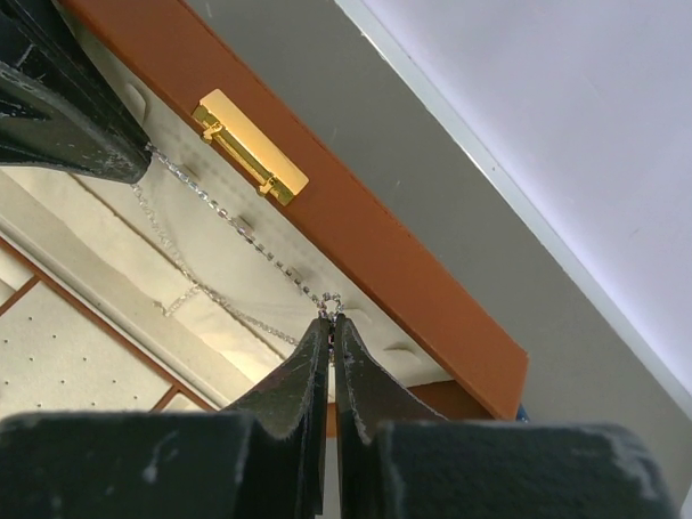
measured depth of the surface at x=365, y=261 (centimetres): 12
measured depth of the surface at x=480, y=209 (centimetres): 42
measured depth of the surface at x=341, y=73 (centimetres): 37
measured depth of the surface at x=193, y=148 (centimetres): 13
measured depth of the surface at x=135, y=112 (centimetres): 13
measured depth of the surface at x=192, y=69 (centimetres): 11
